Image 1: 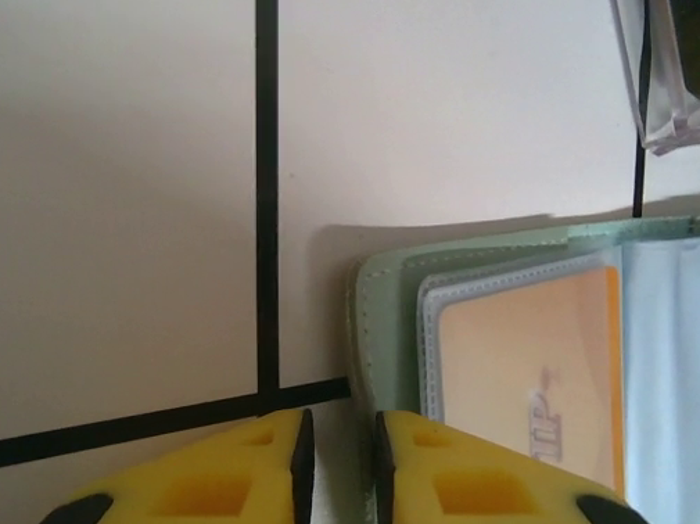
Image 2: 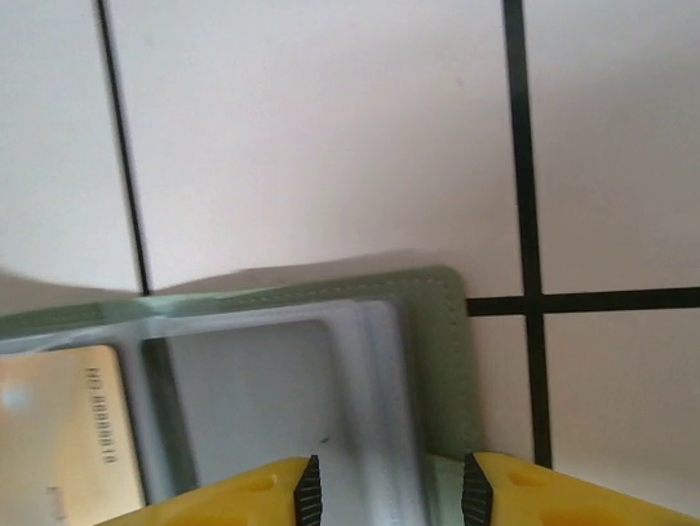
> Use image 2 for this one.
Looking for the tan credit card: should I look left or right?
Left
